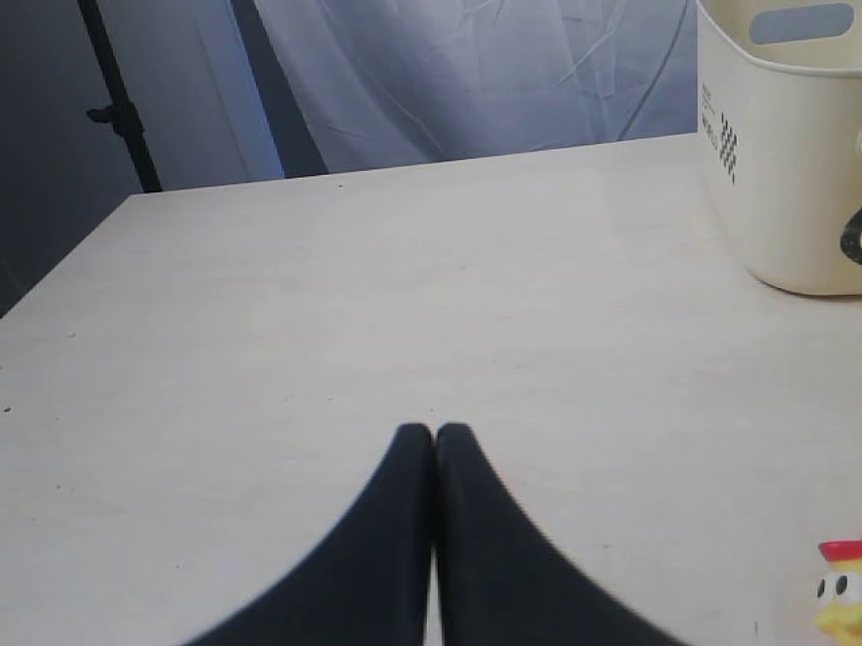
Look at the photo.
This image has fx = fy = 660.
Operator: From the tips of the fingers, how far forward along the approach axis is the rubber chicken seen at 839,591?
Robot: 10 cm
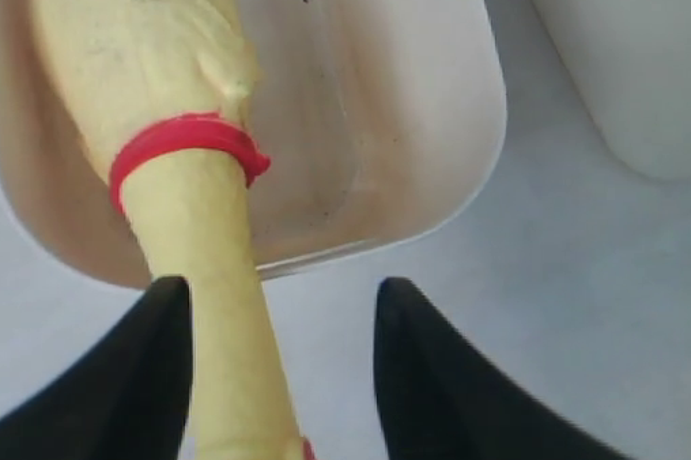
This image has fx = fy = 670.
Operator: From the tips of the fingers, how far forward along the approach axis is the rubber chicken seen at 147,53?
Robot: 12 cm
